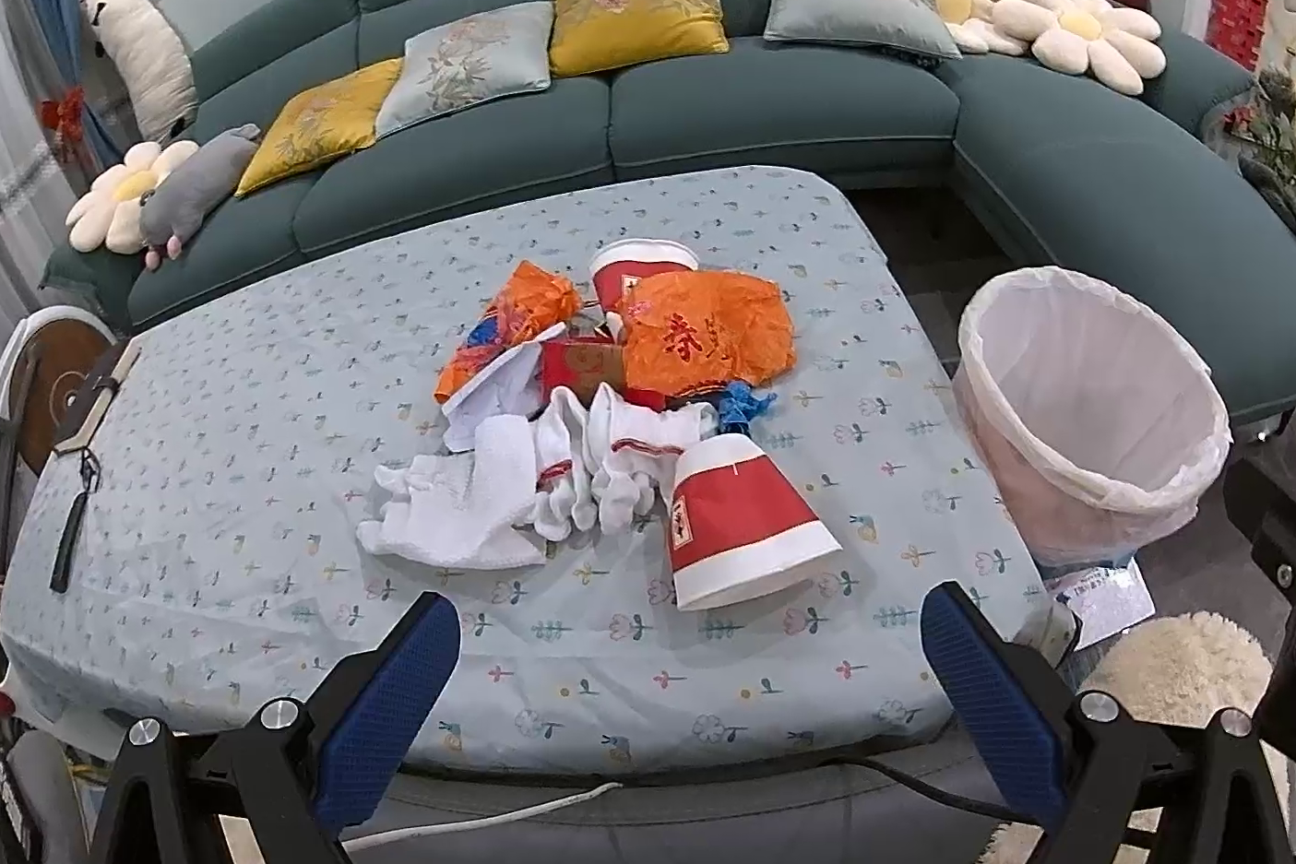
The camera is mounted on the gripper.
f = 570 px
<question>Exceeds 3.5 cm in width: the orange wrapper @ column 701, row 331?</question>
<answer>Yes</answer>
